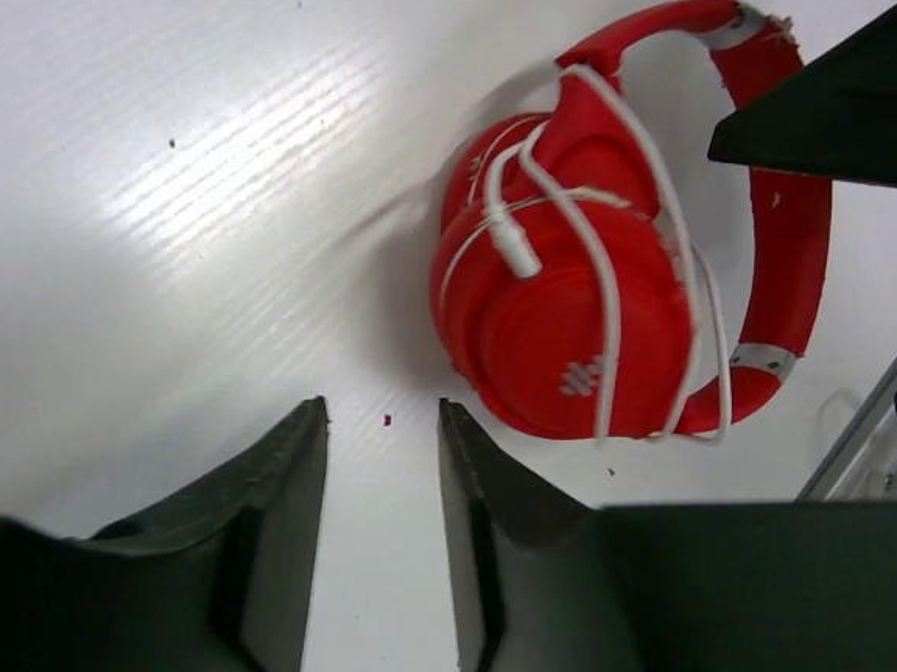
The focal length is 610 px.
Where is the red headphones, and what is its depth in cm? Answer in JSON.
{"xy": [567, 318], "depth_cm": 17.7}
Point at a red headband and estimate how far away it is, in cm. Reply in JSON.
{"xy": [754, 53], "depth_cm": 22.2}
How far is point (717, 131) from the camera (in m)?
0.198
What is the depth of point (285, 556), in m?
0.090
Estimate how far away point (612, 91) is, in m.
0.200
